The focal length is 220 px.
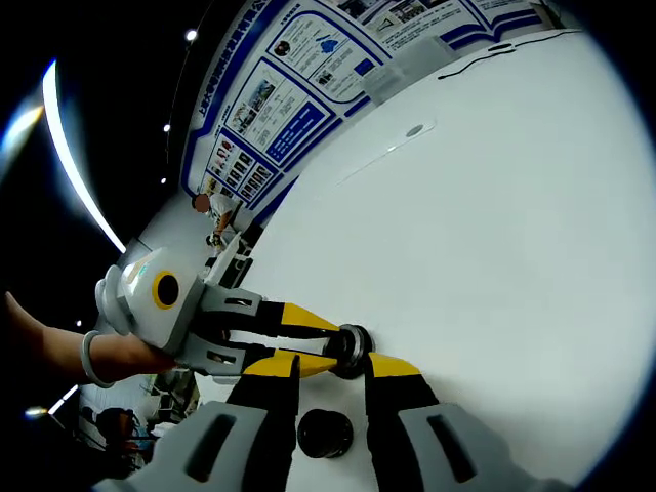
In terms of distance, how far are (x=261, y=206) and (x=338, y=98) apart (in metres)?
2.29

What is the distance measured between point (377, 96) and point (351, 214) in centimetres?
77.4

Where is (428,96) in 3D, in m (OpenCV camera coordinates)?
(0.250, -0.405, 0.410)

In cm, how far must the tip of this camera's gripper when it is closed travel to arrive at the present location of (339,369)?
3.2

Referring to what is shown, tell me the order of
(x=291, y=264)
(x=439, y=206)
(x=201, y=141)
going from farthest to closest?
(x=201, y=141) > (x=291, y=264) > (x=439, y=206)

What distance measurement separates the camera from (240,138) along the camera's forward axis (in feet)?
7.93

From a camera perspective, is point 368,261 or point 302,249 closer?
point 368,261

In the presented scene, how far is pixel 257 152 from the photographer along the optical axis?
100.78 inches

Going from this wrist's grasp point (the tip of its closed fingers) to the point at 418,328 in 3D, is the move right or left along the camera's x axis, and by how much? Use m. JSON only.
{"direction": "right", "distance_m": 0.057}

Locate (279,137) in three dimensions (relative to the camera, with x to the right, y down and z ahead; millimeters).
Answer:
(-636, -1399, 2299)

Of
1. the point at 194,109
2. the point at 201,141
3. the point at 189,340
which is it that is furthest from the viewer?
the point at 201,141

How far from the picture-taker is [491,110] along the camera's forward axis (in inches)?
7.67

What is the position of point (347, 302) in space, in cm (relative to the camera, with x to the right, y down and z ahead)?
(1.6, 4.9, 21.3)

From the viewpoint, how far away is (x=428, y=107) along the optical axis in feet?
1.20

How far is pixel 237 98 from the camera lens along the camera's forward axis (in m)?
1.89

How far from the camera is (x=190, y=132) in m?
2.45

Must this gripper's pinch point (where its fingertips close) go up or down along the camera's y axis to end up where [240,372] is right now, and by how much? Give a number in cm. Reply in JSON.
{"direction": "down", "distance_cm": 2.3}

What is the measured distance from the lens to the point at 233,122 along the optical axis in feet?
7.23

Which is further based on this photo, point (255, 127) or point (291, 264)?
point (255, 127)

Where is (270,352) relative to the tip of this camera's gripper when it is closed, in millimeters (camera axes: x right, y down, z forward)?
(-50, 12, 21)

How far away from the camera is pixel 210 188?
3473 mm

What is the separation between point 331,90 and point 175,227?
13.163 feet

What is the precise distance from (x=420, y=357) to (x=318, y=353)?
110mm

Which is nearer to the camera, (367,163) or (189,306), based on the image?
(189,306)

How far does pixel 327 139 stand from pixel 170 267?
241.5 centimetres

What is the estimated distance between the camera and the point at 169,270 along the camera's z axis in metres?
0.13

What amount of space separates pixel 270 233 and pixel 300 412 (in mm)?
637
